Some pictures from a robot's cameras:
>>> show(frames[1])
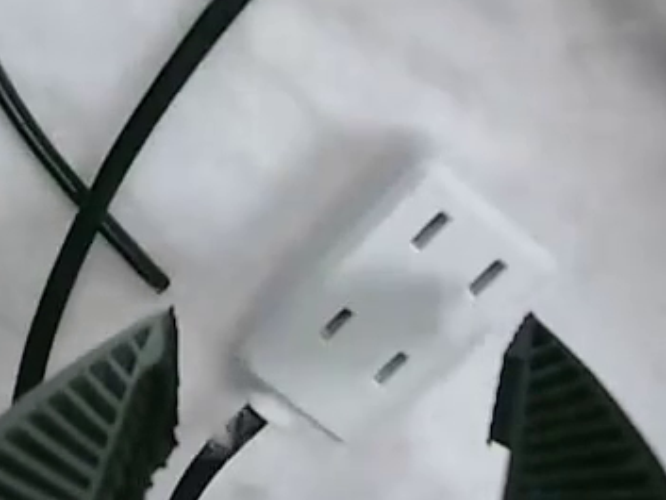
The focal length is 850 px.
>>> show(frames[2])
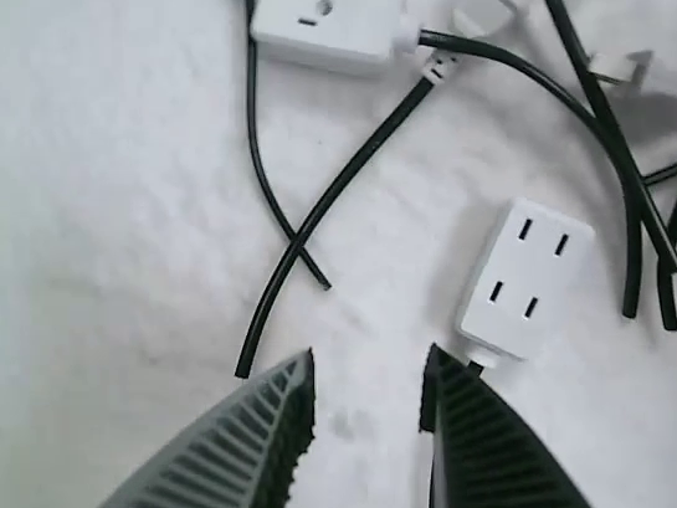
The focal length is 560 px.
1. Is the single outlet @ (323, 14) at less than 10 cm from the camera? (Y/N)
N
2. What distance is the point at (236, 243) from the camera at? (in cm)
It's roughly 22 cm from the lens.
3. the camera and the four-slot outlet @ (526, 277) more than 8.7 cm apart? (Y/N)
Y
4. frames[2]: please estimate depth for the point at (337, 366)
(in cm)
It's 21 cm away.
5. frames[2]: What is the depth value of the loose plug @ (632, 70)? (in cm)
Roughly 18 cm.
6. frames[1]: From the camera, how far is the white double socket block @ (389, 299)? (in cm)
Roughly 15 cm.
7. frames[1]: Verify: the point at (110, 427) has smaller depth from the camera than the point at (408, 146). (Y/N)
Y
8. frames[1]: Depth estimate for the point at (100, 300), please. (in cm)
Estimated at 16 cm.
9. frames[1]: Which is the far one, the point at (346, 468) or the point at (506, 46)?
It would be the point at (346, 468).
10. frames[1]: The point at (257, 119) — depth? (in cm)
Estimated at 15 cm.
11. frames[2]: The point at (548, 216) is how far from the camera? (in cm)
I'd estimate 19 cm.
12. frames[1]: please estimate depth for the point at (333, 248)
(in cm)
It's roughly 16 cm from the lens.
